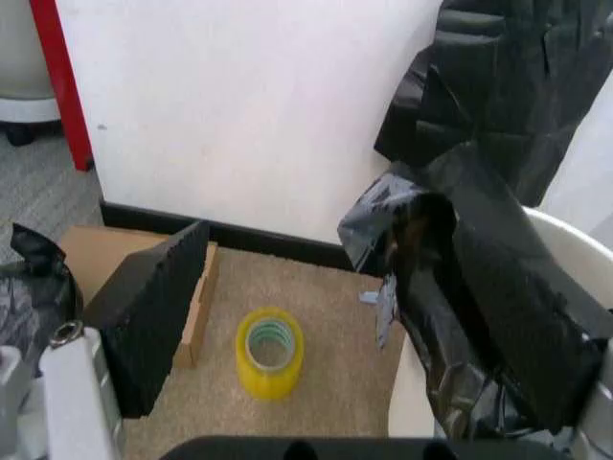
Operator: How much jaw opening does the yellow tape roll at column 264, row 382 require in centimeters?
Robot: 11.5cm
